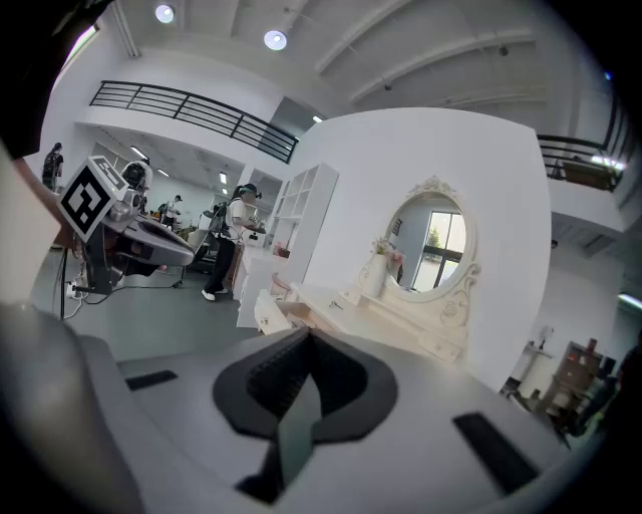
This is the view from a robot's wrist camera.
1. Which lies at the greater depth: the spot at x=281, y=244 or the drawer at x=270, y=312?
spot at x=281, y=244
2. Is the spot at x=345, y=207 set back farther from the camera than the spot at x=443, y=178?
yes
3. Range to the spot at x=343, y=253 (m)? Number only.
1.23
